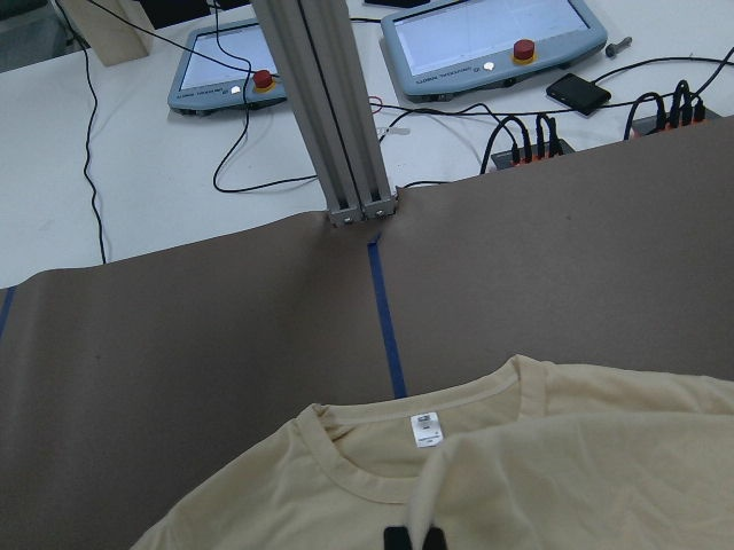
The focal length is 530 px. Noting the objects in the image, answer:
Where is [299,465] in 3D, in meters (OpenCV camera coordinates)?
(-0.052, 0.146, 0.402)

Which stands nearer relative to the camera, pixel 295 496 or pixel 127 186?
pixel 295 496

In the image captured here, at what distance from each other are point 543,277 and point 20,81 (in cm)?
110.9

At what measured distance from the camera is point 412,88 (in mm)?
763

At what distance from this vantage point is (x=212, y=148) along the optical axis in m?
0.822

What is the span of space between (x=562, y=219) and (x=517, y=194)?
51mm

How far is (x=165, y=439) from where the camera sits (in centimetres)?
44.5

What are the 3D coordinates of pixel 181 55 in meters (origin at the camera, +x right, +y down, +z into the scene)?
(-0.350, -0.409, 0.994)

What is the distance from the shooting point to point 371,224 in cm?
53.2

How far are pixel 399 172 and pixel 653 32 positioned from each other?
0.438 meters

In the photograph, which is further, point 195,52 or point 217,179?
point 195,52

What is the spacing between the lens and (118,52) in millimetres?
996

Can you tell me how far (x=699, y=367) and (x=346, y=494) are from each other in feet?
0.912

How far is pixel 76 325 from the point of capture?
0.533 metres

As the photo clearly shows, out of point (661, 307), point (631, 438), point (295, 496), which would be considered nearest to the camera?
point (631, 438)

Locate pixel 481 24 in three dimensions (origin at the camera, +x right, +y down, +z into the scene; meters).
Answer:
(0.173, -0.383, 0.815)

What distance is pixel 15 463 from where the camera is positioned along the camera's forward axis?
18.07 inches

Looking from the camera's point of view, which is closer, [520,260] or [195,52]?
[520,260]

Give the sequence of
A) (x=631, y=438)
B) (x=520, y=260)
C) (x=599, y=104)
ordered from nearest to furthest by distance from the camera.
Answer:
(x=631, y=438)
(x=520, y=260)
(x=599, y=104)

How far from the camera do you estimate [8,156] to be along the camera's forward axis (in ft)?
3.016

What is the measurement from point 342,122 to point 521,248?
7.71 inches

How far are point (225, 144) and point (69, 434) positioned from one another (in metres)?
0.495

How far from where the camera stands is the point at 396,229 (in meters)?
0.523
